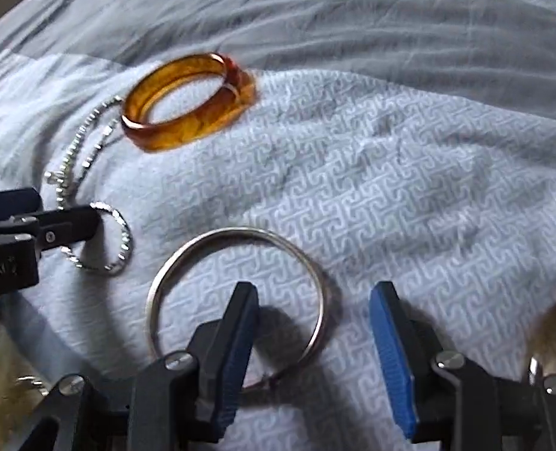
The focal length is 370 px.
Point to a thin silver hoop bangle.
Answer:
[323, 302]

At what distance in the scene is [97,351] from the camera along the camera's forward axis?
0.136 metres

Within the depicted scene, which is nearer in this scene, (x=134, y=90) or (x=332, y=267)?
(x=332, y=267)

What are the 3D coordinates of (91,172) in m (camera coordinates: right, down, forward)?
(-0.106, -0.028, 0.189)

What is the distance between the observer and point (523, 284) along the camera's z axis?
0.111 m

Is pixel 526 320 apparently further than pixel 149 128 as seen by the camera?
No

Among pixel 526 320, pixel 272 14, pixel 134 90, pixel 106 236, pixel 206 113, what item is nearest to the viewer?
pixel 526 320

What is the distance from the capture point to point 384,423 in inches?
3.98

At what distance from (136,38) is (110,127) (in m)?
0.110

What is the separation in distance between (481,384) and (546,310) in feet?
0.214

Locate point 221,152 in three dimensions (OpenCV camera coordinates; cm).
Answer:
(-2.7, -3.4, 17.2)

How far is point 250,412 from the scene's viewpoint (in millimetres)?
112

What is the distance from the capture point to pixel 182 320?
0.441 ft

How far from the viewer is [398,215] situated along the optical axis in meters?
0.137

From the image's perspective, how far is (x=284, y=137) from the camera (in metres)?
0.169

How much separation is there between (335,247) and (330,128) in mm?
62

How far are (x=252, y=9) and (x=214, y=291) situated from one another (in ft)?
0.697

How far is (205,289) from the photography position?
139mm
